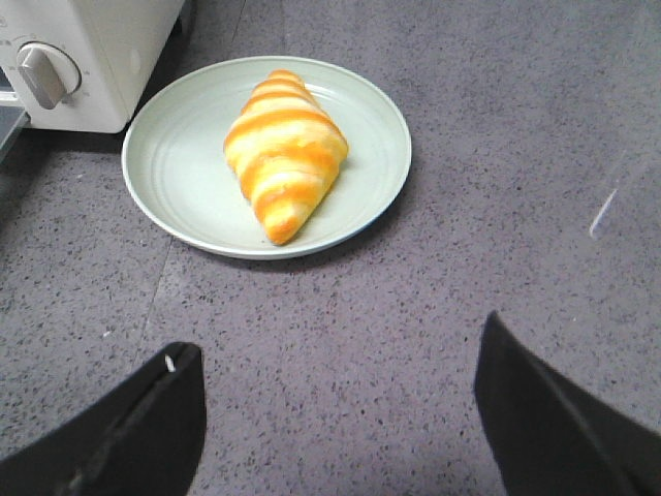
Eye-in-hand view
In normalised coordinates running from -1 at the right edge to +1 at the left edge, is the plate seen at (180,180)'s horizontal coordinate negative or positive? Positive
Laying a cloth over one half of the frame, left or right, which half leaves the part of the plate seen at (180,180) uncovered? Right
